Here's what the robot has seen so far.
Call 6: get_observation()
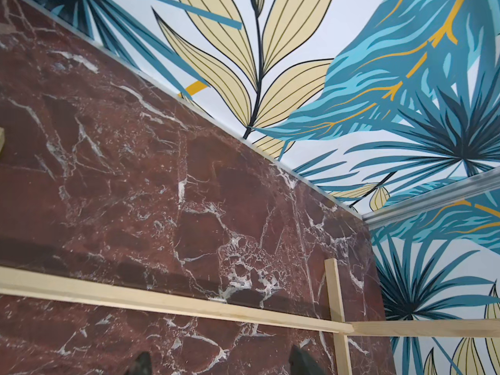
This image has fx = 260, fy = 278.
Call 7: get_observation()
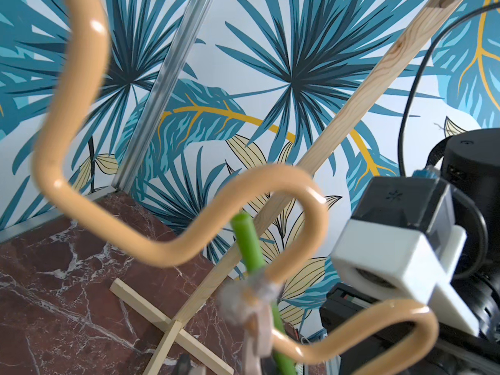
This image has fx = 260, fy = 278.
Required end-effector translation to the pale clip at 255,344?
1.1 cm to the right, 1.3 cm up, 0.4 cm back
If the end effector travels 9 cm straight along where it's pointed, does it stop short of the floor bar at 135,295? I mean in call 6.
yes
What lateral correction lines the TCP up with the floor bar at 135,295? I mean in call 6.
9.1 cm to the left
